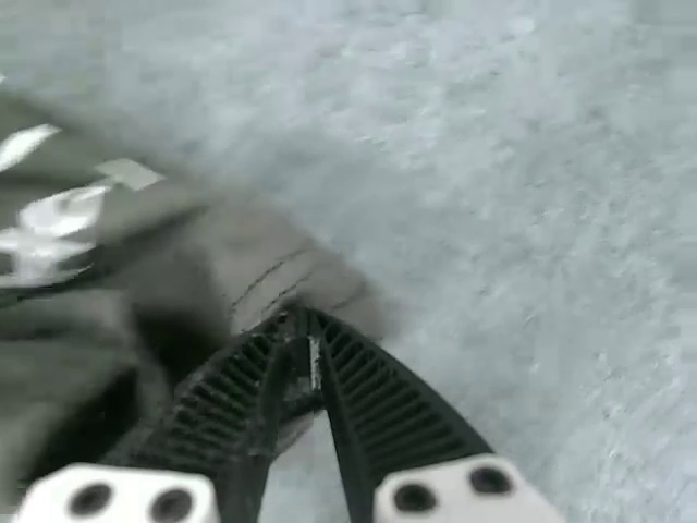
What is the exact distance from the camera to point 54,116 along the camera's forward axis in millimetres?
146

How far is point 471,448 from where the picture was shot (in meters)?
0.086

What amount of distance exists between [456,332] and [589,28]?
0.112m

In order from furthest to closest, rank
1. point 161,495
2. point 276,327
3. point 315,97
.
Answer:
1. point 315,97
2. point 276,327
3. point 161,495

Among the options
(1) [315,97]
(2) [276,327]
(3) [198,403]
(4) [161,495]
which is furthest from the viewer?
(1) [315,97]

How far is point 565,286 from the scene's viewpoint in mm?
185

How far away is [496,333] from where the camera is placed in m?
0.185

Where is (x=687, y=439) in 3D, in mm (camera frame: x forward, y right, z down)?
(214, 151, 80)

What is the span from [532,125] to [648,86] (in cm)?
4.4

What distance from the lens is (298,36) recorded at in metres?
0.152

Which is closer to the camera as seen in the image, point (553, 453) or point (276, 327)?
point (276, 327)

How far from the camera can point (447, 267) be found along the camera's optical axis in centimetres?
17.5

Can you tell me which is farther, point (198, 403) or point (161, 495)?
point (198, 403)

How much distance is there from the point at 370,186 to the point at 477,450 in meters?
0.098

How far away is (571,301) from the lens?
187 millimetres

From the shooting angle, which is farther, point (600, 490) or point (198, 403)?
point (600, 490)

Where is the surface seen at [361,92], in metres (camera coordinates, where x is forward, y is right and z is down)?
(0.158, 0.006, -0.052)

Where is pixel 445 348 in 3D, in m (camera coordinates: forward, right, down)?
(0.184, 0.039, 0.034)

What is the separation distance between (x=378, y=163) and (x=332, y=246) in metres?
0.031

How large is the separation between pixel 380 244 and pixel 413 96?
0.050 metres

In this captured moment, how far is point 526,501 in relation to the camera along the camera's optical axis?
0.242 ft

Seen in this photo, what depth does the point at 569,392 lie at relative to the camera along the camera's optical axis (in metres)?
0.198

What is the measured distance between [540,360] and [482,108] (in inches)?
3.86
